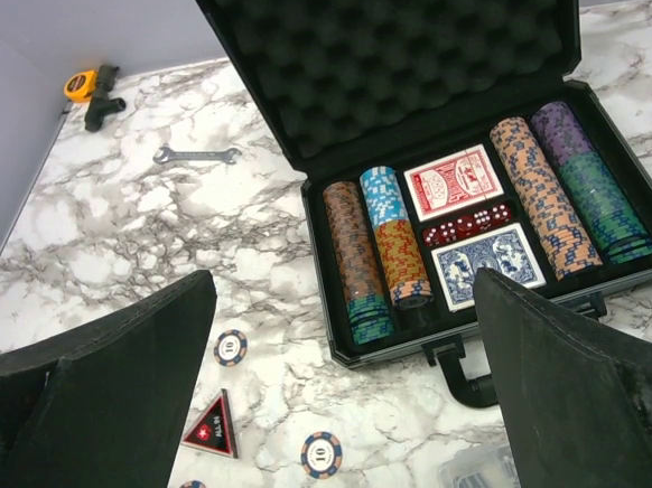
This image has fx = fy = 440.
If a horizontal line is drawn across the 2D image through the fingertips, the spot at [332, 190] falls above it.
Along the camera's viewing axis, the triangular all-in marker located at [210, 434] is 17.6 in out.
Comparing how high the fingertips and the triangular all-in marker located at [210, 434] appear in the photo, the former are higher.
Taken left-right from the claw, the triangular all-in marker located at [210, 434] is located 5.9 in left.
